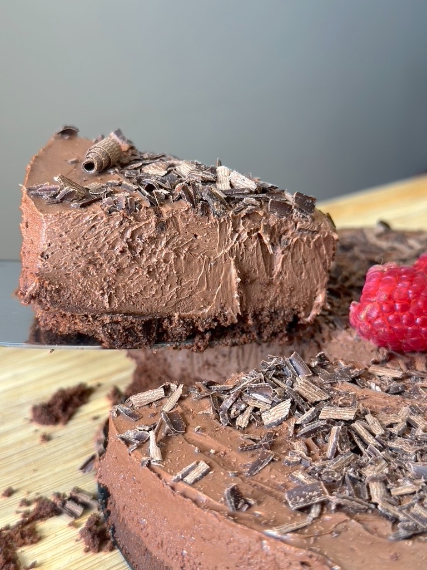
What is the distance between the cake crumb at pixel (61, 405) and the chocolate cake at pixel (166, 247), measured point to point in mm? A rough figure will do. Approximately 63 mm
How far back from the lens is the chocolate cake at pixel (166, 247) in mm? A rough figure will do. Approximately 256 mm
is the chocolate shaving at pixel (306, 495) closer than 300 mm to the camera Yes
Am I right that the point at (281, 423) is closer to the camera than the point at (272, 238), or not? Yes
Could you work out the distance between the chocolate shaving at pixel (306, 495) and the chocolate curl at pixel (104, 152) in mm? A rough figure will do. Approximately 112 mm
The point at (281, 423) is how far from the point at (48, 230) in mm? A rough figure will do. Approximately 78 mm
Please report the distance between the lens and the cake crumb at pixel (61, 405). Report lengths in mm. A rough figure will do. Approximately 284 mm
